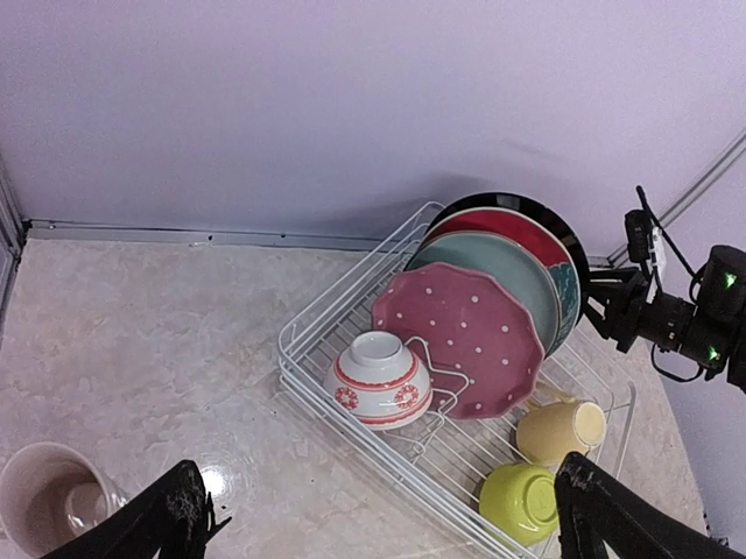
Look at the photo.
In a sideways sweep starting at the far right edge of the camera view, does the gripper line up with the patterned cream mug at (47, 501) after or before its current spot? after
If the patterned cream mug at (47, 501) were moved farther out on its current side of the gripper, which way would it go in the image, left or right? left
